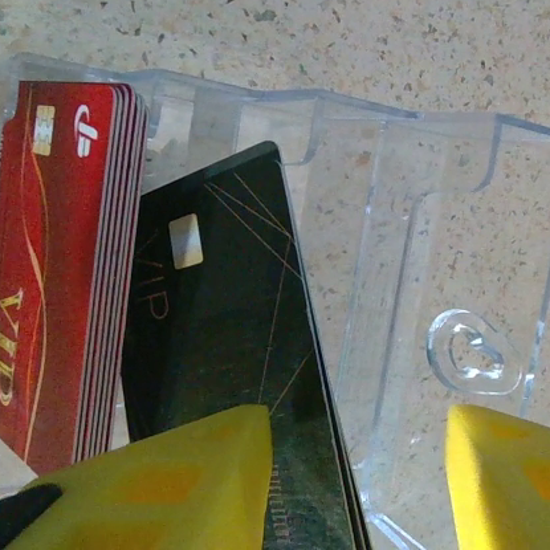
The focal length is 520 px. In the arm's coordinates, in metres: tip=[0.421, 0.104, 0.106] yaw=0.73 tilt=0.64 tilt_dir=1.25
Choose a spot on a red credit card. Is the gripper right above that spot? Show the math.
Red credit card: pixel (55, 142)
Going straight down, the gripper lands at: (355, 427)
Offset right in the picture ≈ -0.040 m
Offset up in the picture ≈ 0.052 m
Picture right, in the arm's axes = (cos(yaw), sin(yaw)) = (cos(0.73), sin(0.73)) = (0.745, 0.667)
Picture up, in the arm's axes = (-sin(yaw), cos(yaw)) = (-0.667, 0.745)
Move = offset right * picture right + offset up * picture up = -0.040 * (0.745, 0.667) + 0.052 * (-0.667, 0.745) = (-0.064, 0.012) m
New position = tip + move = (0.421, 0.104) + (-0.064, 0.012) = (0.357, 0.116) m
Length of the move = sqrt((-0.064)^2 + 0.012^2) = 0.065 m
Lined up (within 0.02 m)? 0.065 >= 0.02, so no
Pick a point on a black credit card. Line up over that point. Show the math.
Black credit card: pixel (220, 334)
Going straight down, the gripper lands at: (355, 427)
Offset right in the picture ≈ -0.016 m
Offset up in the picture ≈ 0.013 m
Picture right, in the arm's axes = (cos(yaw), sin(yaw)) = (cos(0.73), sin(0.73)) = (0.745, 0.667)
Picture up, in the arm's axes = (-sin(yaw), cos(yaw)) = (-0.667, 0.745)
Move = offset right * picture right + offset up * picture up = -0.016 * (0.745, 0.667) + 0.013 * (-0.667, 0.745) = (-0.021, -0.001) m
New position = tip + move = (0.421, 0.104) + (-0.021, -0.001) = (0.400, 0.103) m
Length of the move = sqrt((-0.021)^2 + (-0.001)^2) = 0.021 m
Lined up already (within 0.02 m)? 0.021 >= 0.02, so no
